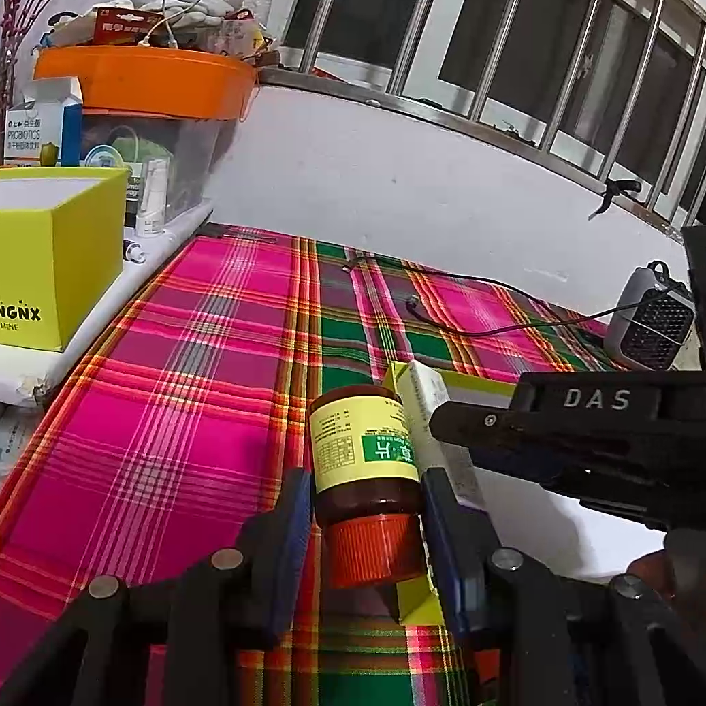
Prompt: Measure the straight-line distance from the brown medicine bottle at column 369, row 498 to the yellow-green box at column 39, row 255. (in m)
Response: ~0.233 metres

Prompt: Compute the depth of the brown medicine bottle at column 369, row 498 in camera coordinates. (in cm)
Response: ~10.4 centimetres

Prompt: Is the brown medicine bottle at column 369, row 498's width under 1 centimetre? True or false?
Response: false

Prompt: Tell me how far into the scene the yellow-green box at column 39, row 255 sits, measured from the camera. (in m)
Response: ~0.185 metres

